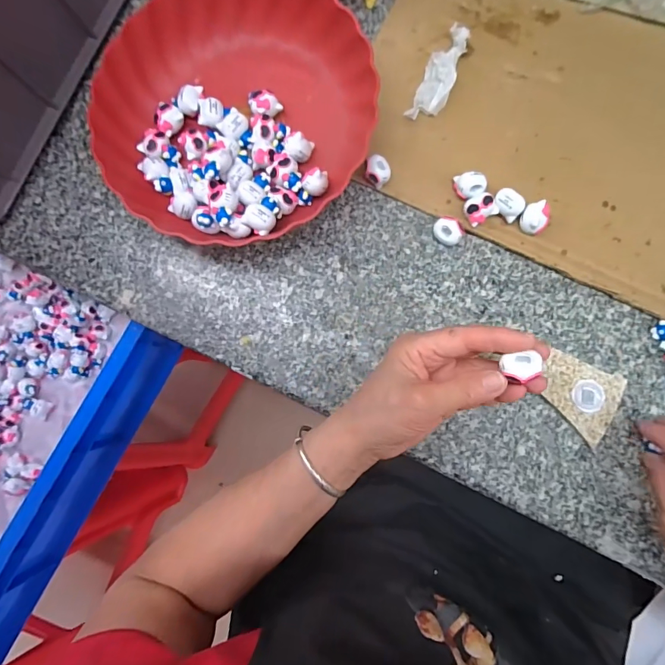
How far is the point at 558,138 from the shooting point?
36.9 centimetres

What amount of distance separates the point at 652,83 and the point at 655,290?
0.638 feet

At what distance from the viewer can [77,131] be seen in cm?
42.9

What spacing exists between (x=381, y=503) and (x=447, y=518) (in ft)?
0.23

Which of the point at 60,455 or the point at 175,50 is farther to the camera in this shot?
the point at 60,455

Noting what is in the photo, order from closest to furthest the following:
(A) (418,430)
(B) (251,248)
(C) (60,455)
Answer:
1. (A) (418,430)
2. (B) (251,248)
3. (C) (60,455)

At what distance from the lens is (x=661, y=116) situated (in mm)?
364

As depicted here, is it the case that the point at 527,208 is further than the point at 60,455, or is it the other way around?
the point at 60,455

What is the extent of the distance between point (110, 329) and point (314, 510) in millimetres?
443

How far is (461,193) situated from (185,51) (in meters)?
0.29

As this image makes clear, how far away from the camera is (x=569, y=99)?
14.79 inches

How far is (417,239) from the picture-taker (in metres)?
0.38

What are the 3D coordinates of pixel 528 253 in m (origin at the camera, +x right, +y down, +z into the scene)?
(0.172, -0.069, 0.357)

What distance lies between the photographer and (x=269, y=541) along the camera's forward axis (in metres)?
0.30

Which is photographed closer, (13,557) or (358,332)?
(358,332)

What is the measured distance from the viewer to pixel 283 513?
0.30 metres

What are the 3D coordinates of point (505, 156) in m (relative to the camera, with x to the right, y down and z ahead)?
(0.158, -0.159, 0.372)

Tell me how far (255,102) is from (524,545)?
19.96 inches

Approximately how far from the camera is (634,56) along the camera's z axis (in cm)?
37.4

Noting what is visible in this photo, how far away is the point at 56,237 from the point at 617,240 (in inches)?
20.19

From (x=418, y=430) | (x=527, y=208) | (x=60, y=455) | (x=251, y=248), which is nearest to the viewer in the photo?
(x=418, y=430)

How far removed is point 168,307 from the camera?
0.40 metres

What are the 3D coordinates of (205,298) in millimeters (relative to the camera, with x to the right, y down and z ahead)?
(-114, -31, 390)
